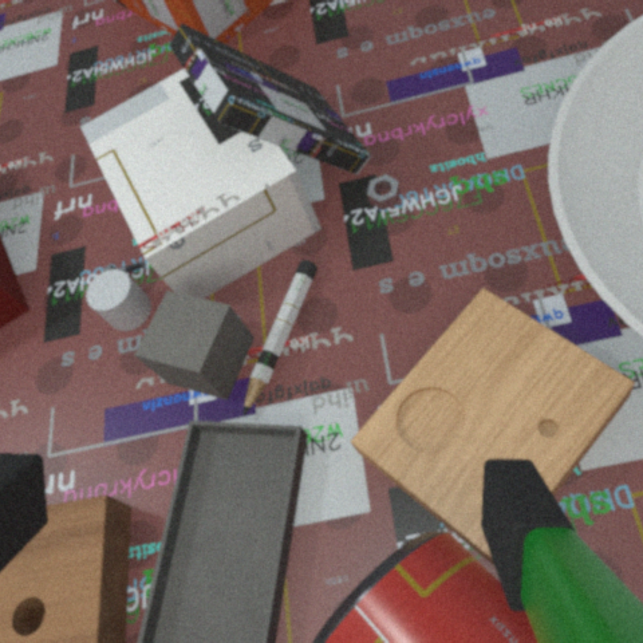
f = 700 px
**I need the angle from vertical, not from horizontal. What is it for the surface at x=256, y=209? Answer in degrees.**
0

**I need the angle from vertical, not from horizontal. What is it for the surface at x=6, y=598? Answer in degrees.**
90

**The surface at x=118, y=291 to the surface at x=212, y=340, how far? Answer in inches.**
2.9

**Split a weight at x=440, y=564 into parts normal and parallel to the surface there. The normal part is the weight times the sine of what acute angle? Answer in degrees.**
46

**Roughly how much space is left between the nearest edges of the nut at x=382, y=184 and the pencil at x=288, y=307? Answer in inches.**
1.9

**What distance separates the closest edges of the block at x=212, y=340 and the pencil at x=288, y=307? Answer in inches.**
0.4

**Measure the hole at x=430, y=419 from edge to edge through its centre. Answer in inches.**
1.2

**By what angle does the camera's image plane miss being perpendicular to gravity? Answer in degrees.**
31

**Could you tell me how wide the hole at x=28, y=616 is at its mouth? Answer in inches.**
0.6

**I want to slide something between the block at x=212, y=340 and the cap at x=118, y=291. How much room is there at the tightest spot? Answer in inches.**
1.2

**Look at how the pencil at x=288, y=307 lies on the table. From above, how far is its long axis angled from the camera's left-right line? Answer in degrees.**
68

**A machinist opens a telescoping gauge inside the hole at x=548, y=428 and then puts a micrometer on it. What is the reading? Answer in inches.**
0.3

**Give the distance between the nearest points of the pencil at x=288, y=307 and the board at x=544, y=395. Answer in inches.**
2.3

